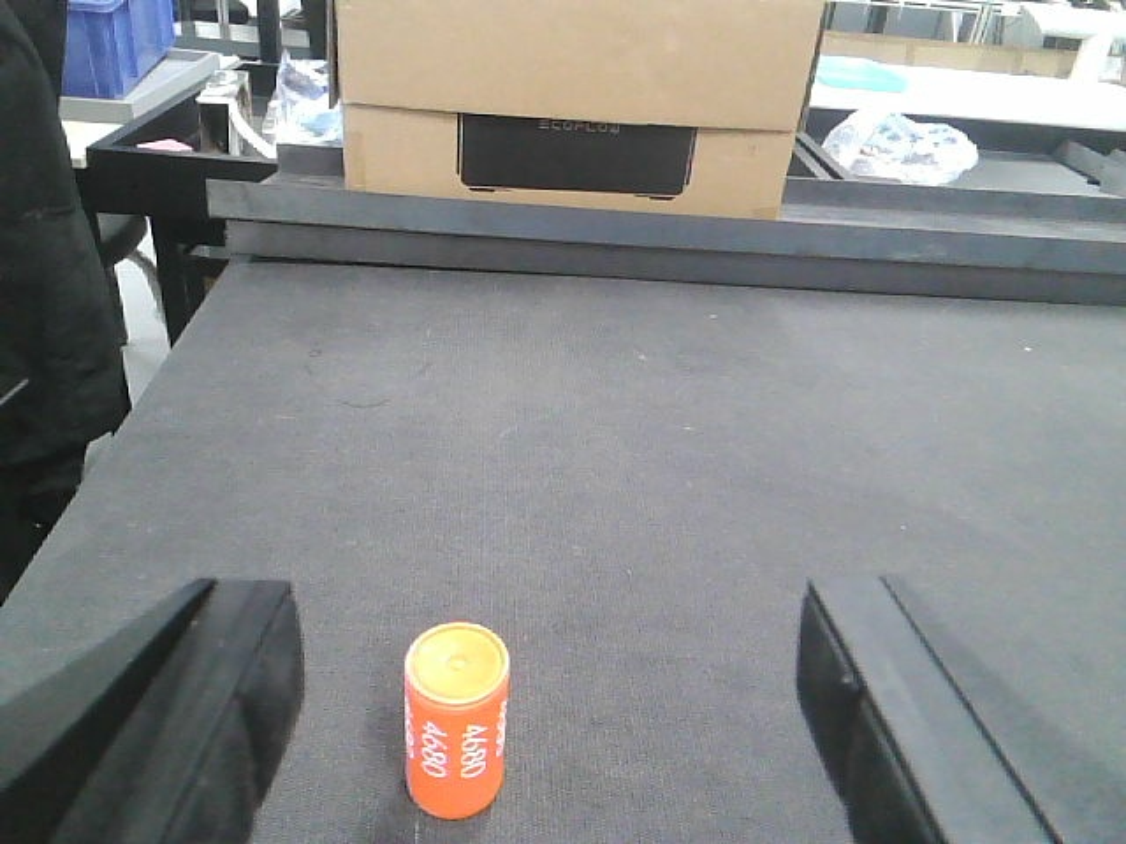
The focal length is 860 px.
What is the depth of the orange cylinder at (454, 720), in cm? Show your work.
Physical size ~ 4.3 cm
Endpoints: (405, 720), (505, 720)
Size in pixels = 505 - 405 = 100 px
Distance = focal length * physical size / size in pixels = 860 * 4.3 / 100 = 37.0 cm
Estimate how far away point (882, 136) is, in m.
1.596
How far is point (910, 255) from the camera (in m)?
0.912
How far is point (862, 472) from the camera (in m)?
0.653
